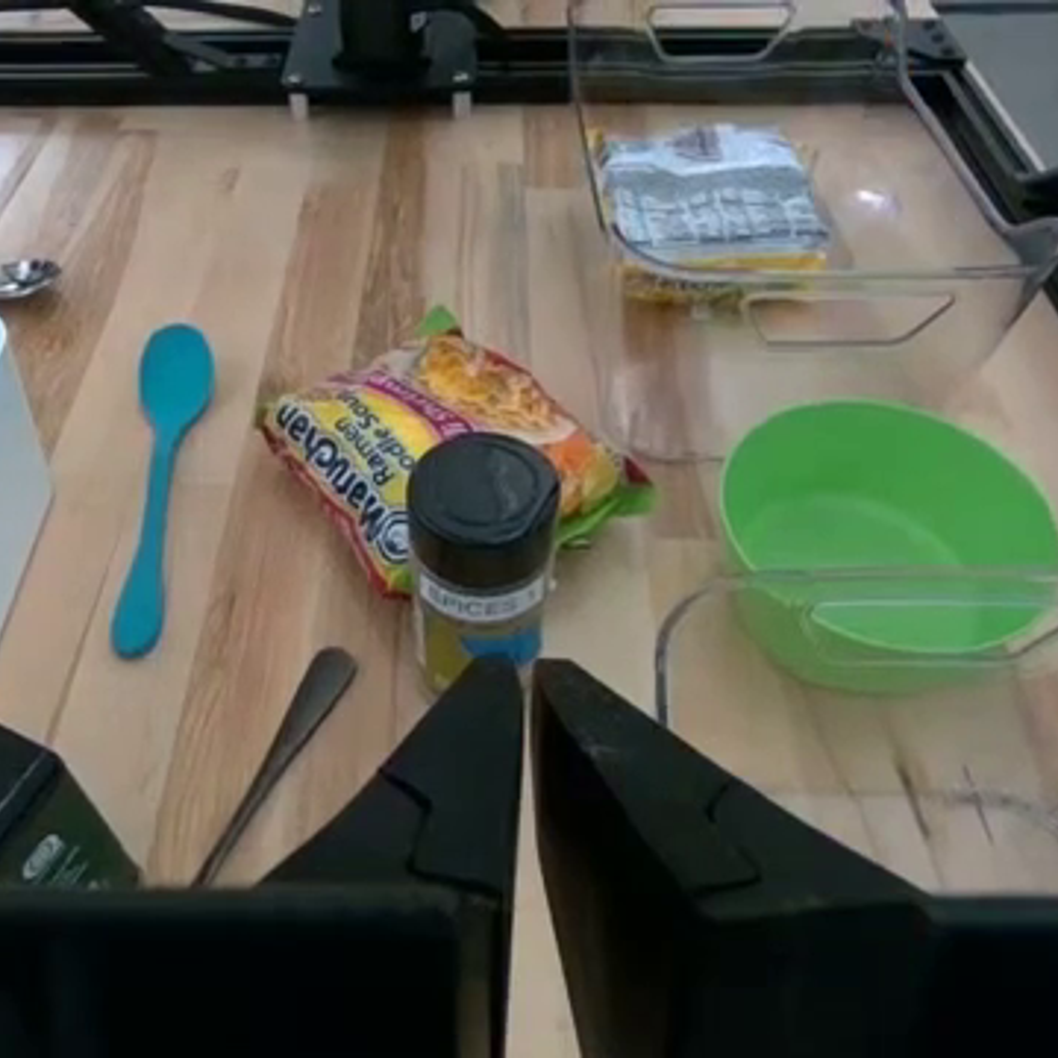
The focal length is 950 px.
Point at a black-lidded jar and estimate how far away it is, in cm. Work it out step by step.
Pixel: (486, 486)
Endpoints: (412, 562), (551, 562)
Apparent size = 551 - 412 = 139 px
Physical size: about 4.1 cm
Distance from the camera = focal length * physical size / apparent size = 950 * 4.1 / 139 = 28.0 cm
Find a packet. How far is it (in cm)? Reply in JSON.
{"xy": [351, 427], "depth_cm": 38.1}
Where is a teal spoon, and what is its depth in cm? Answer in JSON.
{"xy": [174, 368], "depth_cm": 45.4}
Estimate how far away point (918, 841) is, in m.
0.312
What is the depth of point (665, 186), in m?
0.506
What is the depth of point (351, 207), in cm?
56.3
